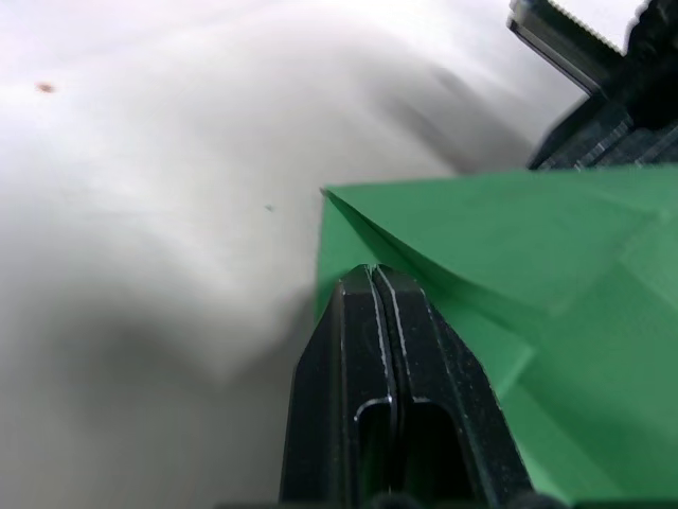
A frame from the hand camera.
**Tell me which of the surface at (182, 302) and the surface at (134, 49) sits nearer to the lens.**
the surface at (182, 302)

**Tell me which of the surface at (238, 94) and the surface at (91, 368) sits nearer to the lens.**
the surface at (91, 368)

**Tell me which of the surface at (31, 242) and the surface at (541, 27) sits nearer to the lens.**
the surface at (31, 242)

